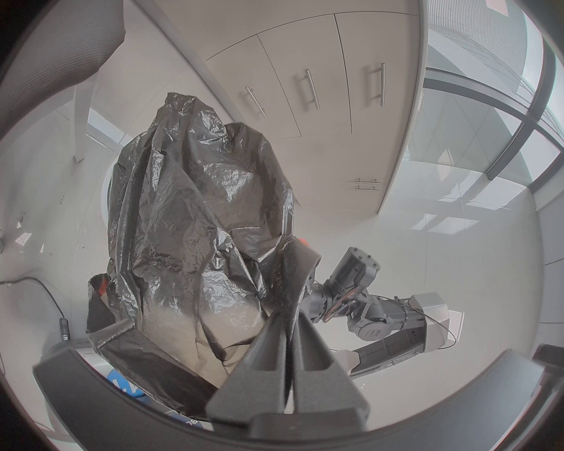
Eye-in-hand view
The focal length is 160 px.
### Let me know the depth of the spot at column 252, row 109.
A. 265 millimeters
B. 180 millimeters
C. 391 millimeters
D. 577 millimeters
D

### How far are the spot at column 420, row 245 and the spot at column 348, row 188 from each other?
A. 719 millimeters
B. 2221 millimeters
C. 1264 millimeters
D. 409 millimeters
A

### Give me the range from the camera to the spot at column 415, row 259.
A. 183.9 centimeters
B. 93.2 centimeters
B

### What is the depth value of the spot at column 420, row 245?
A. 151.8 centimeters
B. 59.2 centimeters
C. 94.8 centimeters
C

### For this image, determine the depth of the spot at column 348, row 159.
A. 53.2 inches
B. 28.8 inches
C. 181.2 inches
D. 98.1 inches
B

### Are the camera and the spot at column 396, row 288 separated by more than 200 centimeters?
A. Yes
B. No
B

